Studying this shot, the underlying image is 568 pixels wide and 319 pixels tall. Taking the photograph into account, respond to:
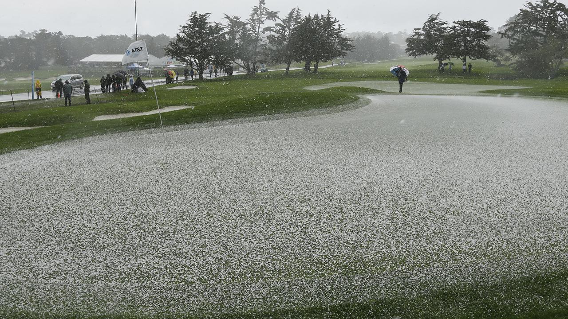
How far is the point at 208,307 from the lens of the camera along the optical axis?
16.1ft

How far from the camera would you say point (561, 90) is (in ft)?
90.9

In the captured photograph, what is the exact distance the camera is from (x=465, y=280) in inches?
211

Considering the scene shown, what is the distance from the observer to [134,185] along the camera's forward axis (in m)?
9.14

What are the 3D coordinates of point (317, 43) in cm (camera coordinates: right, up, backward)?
(527, 1809, -6066)

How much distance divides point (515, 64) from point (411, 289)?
61324 mm

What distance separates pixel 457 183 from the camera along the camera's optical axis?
29.3 ft

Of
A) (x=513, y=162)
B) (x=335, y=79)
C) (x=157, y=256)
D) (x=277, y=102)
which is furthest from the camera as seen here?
(x=335, y=79)

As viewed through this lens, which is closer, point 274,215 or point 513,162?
point 274,215

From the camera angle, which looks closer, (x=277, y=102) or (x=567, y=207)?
(x=567, y=207)

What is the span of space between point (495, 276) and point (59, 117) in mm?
21625

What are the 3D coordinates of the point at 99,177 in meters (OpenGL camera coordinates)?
(-4.63, -0.45, -9.80)

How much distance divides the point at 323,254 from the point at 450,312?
6.42 ft

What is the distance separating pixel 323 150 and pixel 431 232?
5640 mm

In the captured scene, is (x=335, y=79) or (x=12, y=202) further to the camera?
(x=335, y=79)

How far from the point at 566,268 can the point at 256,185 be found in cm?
585

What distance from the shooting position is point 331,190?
28.3 ft

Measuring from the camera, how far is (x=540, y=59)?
49500 millimetres

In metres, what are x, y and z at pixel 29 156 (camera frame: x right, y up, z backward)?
(-7.87, 0.10, -12.07)

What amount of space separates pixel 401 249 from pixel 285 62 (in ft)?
205

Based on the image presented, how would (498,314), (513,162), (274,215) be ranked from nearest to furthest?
(498,314) < (274,215) < (513,162)

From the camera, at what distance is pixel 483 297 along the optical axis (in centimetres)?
500

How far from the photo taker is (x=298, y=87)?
39.1m
